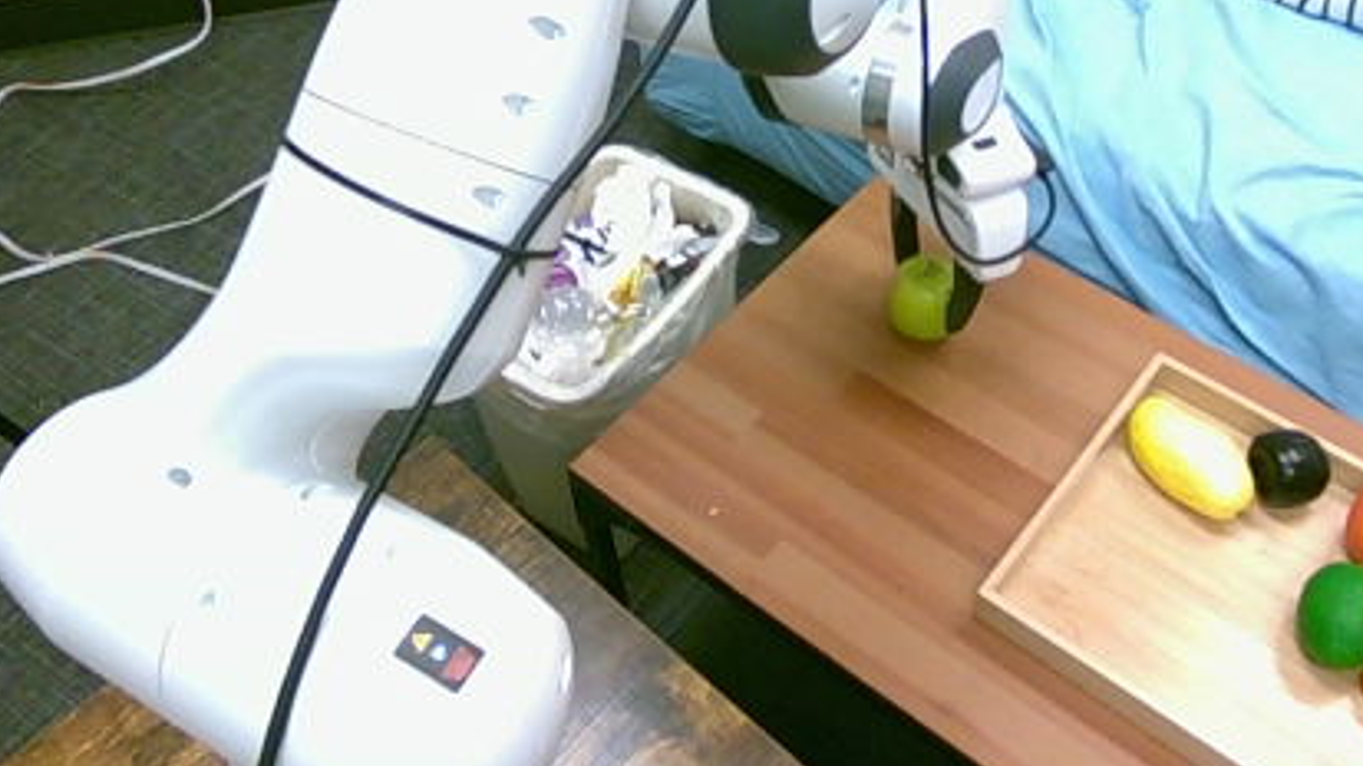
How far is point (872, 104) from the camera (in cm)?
90.7
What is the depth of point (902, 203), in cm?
115.2
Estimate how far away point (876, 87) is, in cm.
90.1
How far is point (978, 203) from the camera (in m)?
1.00
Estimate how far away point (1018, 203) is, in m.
1.00
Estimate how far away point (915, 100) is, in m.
0.89
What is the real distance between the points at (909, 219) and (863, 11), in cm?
63.4
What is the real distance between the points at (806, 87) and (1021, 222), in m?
0.21
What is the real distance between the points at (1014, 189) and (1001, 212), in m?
0.02
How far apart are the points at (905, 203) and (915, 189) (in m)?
0.05
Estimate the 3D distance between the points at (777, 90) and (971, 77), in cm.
13.9
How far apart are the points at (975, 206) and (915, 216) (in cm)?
16.2
